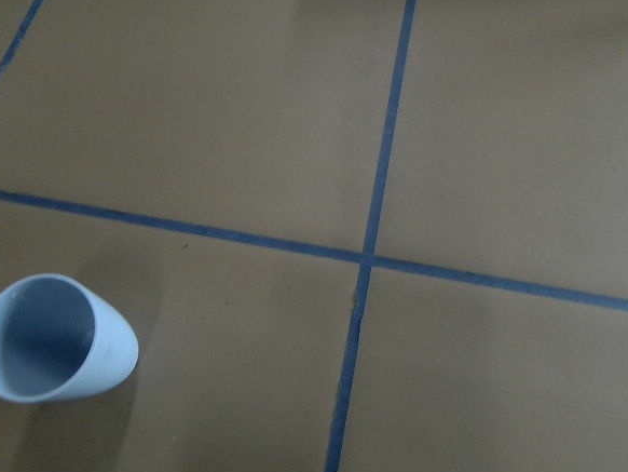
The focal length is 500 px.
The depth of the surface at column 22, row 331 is 35 cm.
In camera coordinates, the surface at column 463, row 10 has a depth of 52 cm.
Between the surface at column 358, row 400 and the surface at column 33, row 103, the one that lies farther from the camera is the surface at column 33, row 103.
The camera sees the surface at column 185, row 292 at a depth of 43 cm.
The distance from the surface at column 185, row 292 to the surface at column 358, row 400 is 17 cm.
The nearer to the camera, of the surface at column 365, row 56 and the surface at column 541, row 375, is the surface at column 541, row 375.
